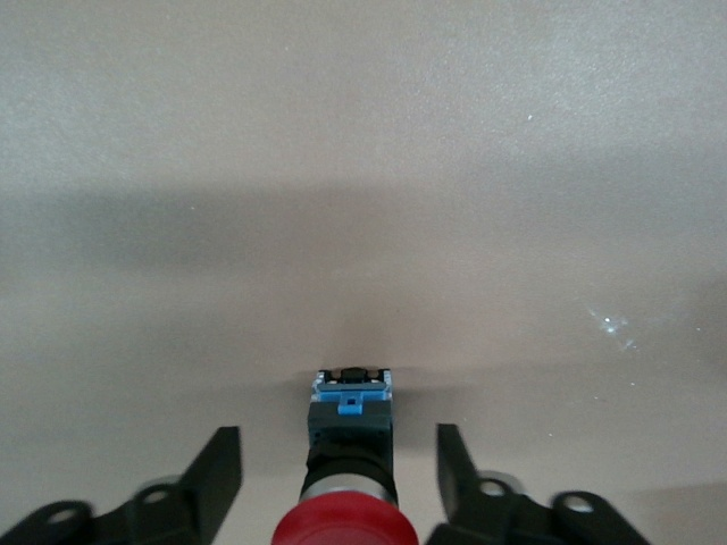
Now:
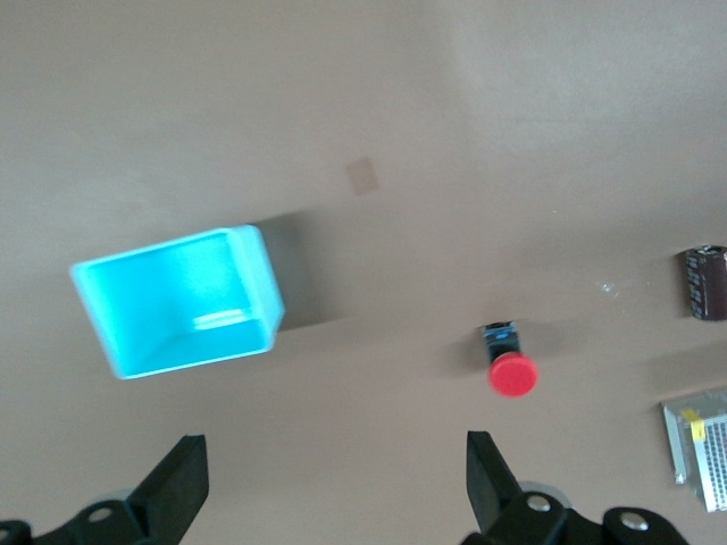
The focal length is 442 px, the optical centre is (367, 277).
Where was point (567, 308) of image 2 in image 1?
[516, 358]
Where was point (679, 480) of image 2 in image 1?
out of view
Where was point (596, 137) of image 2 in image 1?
out of view
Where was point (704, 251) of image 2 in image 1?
out of view
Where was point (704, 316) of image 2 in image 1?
out of view
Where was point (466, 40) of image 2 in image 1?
out of view
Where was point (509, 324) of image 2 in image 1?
[381, 375]
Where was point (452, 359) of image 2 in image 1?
[246, 434]
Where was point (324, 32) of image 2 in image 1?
out of view
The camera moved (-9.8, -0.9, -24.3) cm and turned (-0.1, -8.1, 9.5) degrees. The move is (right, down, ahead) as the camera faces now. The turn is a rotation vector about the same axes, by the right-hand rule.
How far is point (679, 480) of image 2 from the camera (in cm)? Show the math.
Same point in image 1: out of view, so can't triangulate
Estimated depth ≈ 44.6 cm
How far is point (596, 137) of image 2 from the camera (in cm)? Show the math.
Same point in image 1: out of view, so can't triangulate
Estimated depth ≈ 36.9 cm
